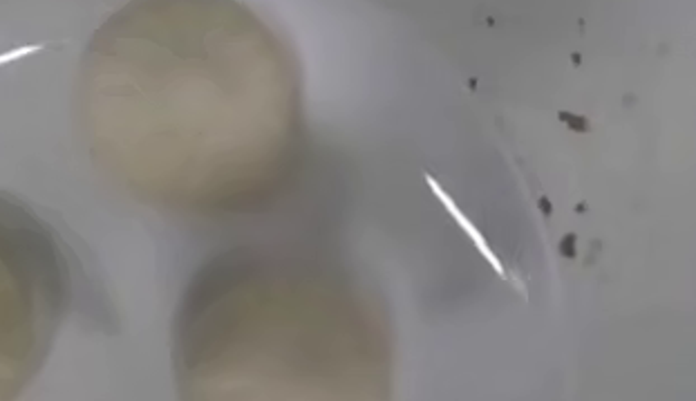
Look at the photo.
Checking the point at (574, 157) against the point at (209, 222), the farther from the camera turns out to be the point at (574, 157).
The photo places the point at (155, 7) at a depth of 11 inches.
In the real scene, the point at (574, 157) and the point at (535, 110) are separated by 1 inch, point to point.
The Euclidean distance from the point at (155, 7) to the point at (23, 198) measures 3 inches.
